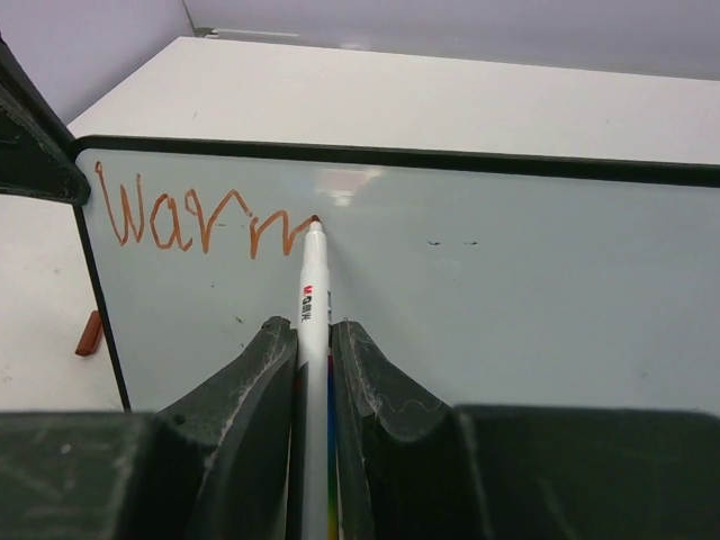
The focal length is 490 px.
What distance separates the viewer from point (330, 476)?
0.102m

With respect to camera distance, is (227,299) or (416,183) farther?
(227,299)

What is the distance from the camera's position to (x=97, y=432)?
0.098 ft

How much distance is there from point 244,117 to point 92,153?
409 mm

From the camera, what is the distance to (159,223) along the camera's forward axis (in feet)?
0.716

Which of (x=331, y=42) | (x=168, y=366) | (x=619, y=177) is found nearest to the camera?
(x=619, y=177)

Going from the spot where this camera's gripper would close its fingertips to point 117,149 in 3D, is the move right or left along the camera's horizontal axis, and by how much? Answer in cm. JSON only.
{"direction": "left", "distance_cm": 9.4}

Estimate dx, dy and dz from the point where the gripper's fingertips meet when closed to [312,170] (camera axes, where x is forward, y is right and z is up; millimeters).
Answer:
(34, -4, 55)

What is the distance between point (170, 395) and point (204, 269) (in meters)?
0.091

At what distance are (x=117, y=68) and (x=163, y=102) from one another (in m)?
0.149

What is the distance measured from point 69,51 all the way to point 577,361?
2.483 feet

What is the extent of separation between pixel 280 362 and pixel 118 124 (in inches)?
25.76

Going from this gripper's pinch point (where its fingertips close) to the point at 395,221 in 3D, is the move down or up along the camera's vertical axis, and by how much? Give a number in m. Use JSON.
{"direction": "up", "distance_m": 0.036}

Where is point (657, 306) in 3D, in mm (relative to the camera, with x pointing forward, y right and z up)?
(168, 98, -12)

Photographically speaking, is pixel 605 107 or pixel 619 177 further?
pixel 605 107

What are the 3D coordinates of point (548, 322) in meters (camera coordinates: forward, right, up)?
(0.180, 0.067, -0.019)

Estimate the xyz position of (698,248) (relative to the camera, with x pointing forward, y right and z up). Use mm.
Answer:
(158, 104, 7)

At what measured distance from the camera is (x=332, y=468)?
0.103 meters

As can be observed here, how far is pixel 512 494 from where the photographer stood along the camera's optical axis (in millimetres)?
30

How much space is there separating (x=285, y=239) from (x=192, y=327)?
0.256 feet

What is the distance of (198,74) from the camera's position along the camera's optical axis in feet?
2.275

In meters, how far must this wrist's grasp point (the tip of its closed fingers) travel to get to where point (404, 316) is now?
0.057

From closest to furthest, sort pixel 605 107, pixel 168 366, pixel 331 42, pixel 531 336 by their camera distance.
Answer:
1. pixel 531 336
2. pixel 168 366
3. pixel 605 107
4. pixel 331 42

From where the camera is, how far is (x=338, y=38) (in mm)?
718

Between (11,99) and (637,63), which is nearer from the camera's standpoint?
(11,99)

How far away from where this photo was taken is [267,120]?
23.07 inches

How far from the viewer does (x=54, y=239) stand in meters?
0.500
